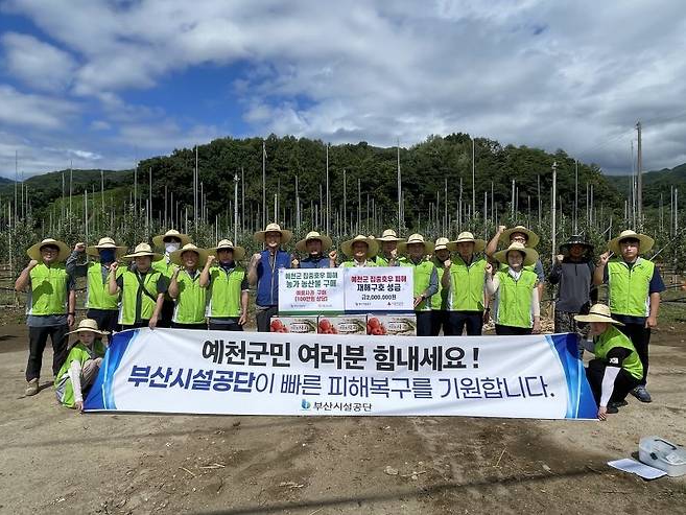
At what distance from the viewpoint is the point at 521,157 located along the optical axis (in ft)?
207

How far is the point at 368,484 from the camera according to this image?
141 inches

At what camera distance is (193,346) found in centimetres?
529

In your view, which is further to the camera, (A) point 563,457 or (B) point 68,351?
(B) point 68,351

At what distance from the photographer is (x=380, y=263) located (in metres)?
6.61

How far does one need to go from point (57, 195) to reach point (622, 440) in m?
89.0

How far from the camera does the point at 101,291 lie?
20.8 ft

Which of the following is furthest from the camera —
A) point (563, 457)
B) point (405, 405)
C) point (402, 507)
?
point (405, 405)

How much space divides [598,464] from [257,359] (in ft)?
11.0

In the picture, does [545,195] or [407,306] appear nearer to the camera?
[407,306]

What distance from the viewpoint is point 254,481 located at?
365cm

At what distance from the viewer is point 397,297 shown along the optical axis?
5.70 meters

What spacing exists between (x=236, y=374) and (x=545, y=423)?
3252 mm

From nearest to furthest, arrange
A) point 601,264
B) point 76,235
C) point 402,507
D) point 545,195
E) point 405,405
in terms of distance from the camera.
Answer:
point 402,507, point 405,405, point 601,264, point 76,235, point 545,195

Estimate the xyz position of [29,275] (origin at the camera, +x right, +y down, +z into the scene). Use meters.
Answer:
(-3.81, 0.22, 5.78)

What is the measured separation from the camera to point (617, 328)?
18.2ft

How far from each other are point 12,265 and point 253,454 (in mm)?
19133

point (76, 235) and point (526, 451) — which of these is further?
point (76, 235)

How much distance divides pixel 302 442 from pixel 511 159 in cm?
6517

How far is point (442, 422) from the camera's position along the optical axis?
15.9ft

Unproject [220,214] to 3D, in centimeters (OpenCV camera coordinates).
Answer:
(-1541, -540, 6005)

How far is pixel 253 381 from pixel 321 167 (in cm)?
5842

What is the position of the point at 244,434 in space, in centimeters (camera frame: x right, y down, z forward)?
(-94, 169, 455)
